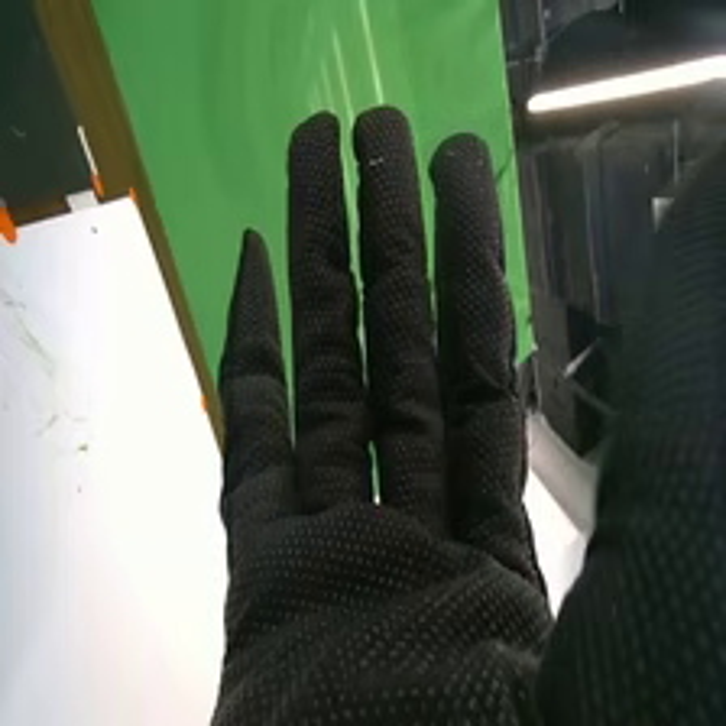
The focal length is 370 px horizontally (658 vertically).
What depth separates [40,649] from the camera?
18.3 centimetres

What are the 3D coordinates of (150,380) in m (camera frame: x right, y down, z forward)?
(-0.209, 0.011, 0.353)

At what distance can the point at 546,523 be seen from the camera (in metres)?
3.17

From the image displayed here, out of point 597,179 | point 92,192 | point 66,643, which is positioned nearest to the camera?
point 66,643

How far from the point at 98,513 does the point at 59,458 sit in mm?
32

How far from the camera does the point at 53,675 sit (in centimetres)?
18.6

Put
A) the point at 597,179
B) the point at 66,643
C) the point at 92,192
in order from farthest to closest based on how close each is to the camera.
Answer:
1. the point at 597,179
2. the point at 92,192
3. the point at 66,643

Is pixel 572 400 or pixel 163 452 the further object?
pixel 572 400

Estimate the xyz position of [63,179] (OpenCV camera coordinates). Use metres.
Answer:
(-0.249, -0.083, 0.297)

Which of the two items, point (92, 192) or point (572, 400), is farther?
point (572, 400)

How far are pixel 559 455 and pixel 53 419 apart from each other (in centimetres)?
398.2

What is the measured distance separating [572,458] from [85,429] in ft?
12.80

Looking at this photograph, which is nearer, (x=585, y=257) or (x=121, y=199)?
(x=121, y=199)

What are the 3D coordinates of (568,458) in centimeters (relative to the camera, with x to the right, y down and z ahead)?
(193.4, 52.7, 348.1)

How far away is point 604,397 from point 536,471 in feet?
2.84

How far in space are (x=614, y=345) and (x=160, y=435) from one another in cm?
319.9

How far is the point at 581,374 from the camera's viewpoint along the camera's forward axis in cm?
307.1

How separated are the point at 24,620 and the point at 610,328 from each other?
332.3cm

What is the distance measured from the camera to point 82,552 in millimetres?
221

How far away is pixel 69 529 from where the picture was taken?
0.708ft

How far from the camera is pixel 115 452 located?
10.72 inches

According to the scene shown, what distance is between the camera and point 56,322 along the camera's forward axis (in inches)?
9.76

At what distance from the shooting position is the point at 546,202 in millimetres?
3167
